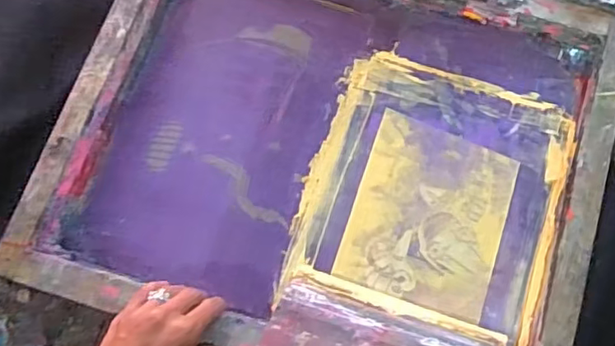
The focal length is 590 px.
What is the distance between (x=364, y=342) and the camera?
539 mm

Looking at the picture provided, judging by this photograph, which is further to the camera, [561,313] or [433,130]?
[433,130]

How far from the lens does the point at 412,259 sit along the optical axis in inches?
23.60

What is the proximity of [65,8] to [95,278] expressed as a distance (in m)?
0.355

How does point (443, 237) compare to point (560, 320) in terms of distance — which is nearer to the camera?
point (560, 320)

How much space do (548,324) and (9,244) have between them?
523 millimetres

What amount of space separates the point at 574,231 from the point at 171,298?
0.382 meters

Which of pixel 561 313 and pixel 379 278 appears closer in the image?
pixel 561 313

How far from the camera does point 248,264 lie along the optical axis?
0.620 m

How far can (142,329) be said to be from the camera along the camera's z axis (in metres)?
0.519

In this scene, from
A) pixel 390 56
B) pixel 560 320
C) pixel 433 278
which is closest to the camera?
pixel 560 320

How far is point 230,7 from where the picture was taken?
672 millimetres

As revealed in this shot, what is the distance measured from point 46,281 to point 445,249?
1.267ft

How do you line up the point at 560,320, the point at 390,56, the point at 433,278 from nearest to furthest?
1. the point at 560,320
2. the point at 433,278
3. the point at 390,56

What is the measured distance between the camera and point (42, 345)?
0.635 m

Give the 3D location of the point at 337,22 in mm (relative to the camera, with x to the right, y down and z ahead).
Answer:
(38, -169, 667)

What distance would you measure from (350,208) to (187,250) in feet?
0.552

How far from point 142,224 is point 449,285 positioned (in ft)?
1.032

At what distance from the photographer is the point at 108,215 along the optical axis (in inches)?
24.74

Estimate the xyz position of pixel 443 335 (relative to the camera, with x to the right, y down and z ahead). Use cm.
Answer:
(13.2, 15.6, 55.0)

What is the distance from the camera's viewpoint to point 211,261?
2.030ft

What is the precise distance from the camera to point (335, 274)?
1.988 feet

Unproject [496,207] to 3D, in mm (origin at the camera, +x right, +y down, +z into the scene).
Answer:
(201, 36, 598)
